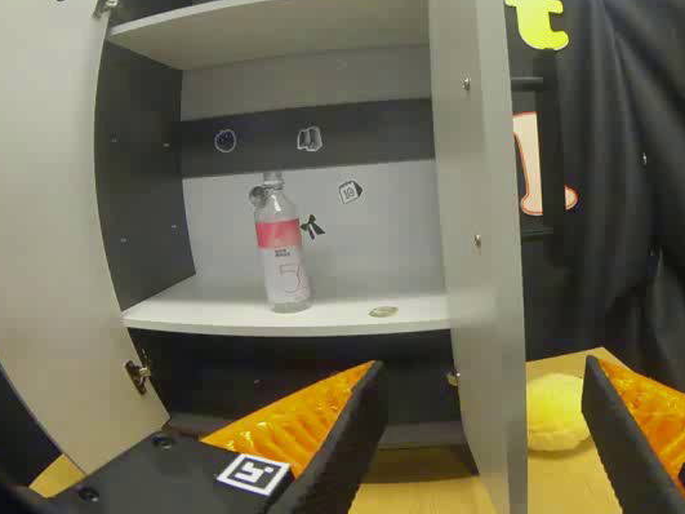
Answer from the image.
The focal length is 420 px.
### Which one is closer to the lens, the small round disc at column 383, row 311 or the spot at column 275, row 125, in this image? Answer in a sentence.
Between the small round disc at column 383, row 311 and the spot at column 275, row 125, the lens is nearest to the small round disc at column 383, row 311.

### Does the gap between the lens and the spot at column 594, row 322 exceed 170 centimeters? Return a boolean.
false

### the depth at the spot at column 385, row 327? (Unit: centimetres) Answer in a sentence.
From where the picture was taken, the spot at column 385, row 327 is about 44.4 centimeters away.

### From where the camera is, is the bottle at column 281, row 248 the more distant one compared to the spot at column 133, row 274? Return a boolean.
false

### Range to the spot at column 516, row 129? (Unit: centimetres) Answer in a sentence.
Measured from the camera, the spot at column 516, row 129 is 94.1 centimeters away.

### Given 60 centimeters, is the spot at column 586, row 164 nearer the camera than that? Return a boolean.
false

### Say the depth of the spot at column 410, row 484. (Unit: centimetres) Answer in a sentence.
In camera coordinates, the spot at column 410, row 484 has a depth of 56.7 centimeters.

